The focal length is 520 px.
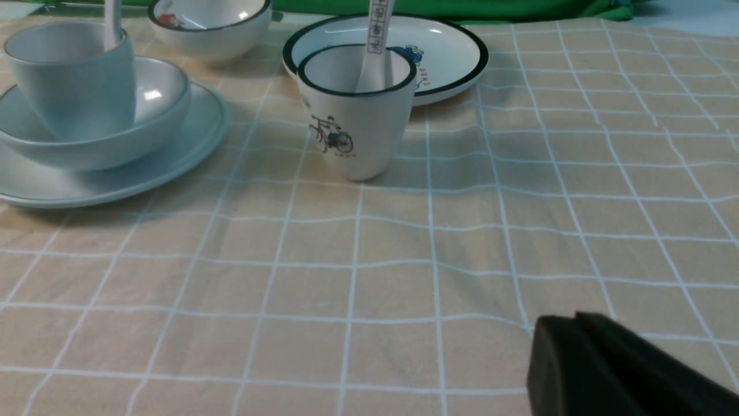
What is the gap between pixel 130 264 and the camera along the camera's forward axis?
0.312 meters

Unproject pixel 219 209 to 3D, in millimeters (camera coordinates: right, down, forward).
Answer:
(-107, -6, 350)

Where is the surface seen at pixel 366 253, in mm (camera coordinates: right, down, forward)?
(-8, 22, 319)

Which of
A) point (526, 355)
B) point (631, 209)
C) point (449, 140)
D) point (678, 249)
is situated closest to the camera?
point (526, 355)

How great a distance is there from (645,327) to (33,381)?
31.0 cm

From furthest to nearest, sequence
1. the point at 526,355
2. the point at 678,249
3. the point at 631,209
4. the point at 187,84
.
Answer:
1. the point at 187,84
2. the point at 631,209
3. the point at 678,249
4. the point at 526,355

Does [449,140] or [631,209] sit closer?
[631,209]

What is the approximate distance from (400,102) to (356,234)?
0.087m

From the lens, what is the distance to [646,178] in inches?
14.89

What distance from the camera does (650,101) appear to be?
0.461 meters

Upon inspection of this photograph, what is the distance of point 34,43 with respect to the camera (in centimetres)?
34.7

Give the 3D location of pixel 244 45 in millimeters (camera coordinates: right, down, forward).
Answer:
(-125, -159, 484)

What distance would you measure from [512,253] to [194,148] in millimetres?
231

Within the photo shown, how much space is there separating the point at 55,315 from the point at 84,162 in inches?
3.94

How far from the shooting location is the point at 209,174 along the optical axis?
37.9 cm

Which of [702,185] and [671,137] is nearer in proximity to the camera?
[702,185]

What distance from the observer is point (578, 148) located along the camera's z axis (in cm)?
40.5

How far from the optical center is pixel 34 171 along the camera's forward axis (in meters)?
0.371

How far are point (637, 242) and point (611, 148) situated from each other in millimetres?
106

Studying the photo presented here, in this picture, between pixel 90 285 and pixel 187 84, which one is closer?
pixel 90 285

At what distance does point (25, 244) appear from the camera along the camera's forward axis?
0.325 meters

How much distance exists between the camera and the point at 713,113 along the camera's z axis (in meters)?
0.445

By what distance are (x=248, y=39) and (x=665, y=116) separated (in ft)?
1.214
